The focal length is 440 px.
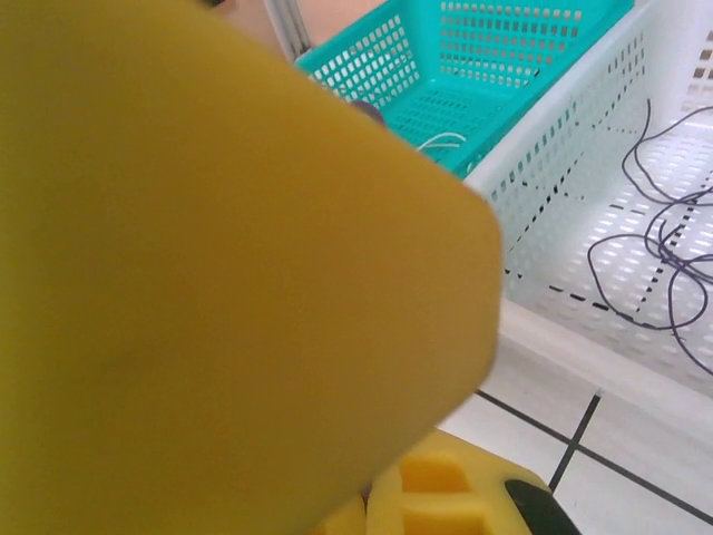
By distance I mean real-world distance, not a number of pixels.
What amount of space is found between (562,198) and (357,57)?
287mm

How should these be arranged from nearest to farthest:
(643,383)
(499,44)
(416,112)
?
(643,383) → (499,44) → (416,112)

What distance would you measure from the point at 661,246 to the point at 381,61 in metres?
0.358

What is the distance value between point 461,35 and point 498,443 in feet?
1.460

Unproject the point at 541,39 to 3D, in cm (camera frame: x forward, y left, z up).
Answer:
(43.9, -18.7, 23.4)

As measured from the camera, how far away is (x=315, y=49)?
462 mm

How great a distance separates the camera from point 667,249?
0.317m

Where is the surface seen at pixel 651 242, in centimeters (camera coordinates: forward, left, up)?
(32.5, -22.0, 2.2)

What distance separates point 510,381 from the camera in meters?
0.292

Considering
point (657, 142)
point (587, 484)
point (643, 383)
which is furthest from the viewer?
point (657, 142)

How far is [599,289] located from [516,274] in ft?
0.189

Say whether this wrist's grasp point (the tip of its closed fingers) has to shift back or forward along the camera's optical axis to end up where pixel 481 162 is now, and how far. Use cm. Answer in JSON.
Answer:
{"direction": "forward", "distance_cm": 18.7}

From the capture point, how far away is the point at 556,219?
348 millimetres

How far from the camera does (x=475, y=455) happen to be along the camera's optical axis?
70mm

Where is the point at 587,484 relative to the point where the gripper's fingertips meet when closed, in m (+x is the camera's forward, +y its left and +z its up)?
(0.150, -0.127, -0.084)

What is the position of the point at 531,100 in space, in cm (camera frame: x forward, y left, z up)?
(31.1, -12.5, 12.2)

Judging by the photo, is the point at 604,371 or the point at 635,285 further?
the point at 635,285

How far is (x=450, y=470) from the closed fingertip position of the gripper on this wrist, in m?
0.026

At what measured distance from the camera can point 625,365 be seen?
178 millimetres

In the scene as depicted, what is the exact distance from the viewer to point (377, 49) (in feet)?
1.661

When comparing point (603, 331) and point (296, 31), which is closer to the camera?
point (603, 331)

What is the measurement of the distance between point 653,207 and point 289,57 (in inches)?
27.16

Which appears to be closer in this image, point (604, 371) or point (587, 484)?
point (604, 371)

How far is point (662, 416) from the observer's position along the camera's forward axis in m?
0.166

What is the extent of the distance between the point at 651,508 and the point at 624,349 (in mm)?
92

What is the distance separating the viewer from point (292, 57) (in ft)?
2.685

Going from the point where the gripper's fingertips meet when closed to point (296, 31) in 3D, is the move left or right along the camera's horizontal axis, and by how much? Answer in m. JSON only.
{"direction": "left", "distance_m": 0.109}
